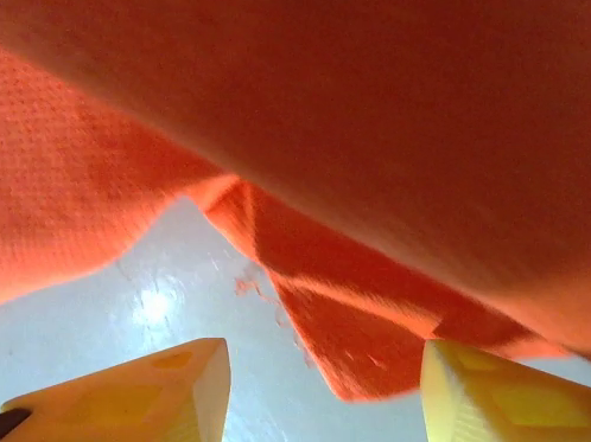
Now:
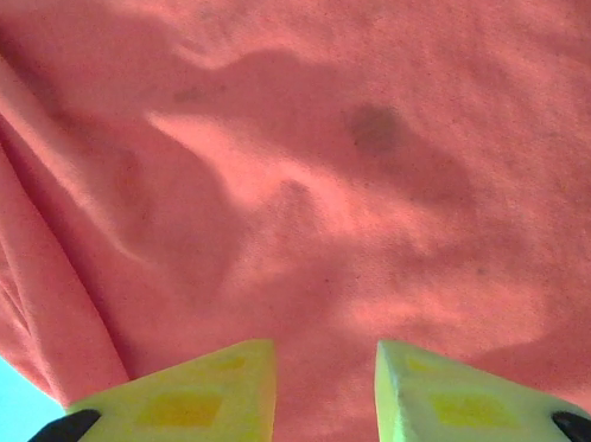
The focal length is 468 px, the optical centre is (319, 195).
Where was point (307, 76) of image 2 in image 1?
out of view
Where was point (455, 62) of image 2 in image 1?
out of view
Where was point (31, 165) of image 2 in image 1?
out of view
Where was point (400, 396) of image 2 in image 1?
on the gripper
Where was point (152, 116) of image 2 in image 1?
out of view
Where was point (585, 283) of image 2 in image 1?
out of view
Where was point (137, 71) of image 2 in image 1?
out of view
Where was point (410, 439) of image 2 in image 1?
on the gripper
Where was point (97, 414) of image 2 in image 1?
on the gripper
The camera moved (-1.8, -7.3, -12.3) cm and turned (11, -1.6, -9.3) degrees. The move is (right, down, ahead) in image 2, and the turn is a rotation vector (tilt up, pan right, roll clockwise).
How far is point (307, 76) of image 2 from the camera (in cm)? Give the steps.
In image 1: out of view, so can't triangulate
Estimated depth ~ 20.0 cm
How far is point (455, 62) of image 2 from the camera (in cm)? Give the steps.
In image 1: out of view, so can't triangulate
Estimated depth ~ 18.3 cm
